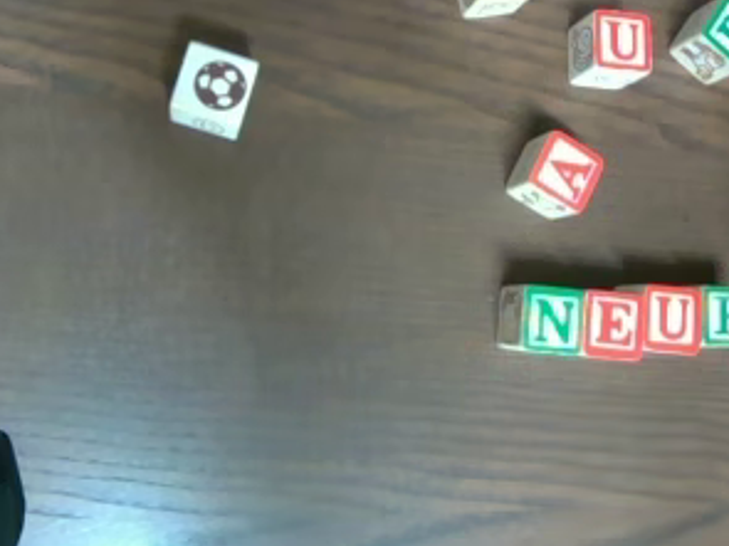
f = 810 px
**Question:** What gripper opening do I need for the patterned cube at (x=559, y=171) (inches)? Answer in a sentence.
**Answer:** I'd say 1.4 inches.

**Question:** Before I do anything, I need to know how wide the red-faced cube at (x=614, y=33) is. Give it in inches. Tell me briefly.
**Answer:** roughly 1.5 inches

**Question:** How far away does the red-faced cube at (x=614, y=33) sit from the point where this was shot (inches)? Answer in a sentence.
**Answer:** The depth is 15.3 inches.

**Question:** Tell me the distance from the viewpoint to the patterned cube at (x=559, y=171). Give it in inches. Answer in a sentence.
**Answer:** It's about 14.5 inches away.

